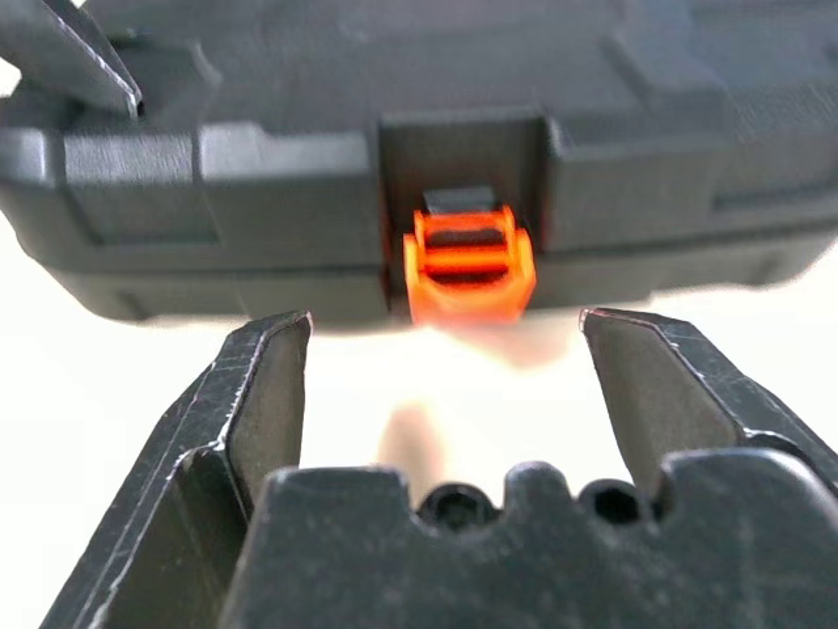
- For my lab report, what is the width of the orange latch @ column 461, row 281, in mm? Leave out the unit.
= 30
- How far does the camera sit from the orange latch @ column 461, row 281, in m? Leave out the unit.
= 0.13
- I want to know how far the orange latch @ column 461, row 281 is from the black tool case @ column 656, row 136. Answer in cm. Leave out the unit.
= 5
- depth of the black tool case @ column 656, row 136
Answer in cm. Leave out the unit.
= 12
